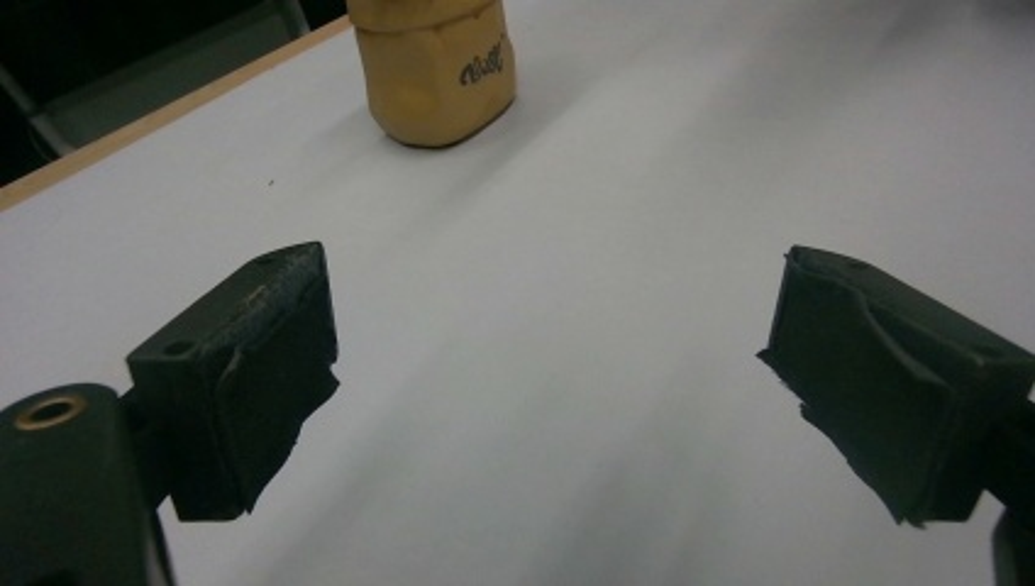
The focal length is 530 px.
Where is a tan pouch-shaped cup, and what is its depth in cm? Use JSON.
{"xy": [433, 59], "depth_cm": 25.0}
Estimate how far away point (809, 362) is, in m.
0.088
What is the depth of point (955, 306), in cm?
16.7
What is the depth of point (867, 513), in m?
0.129
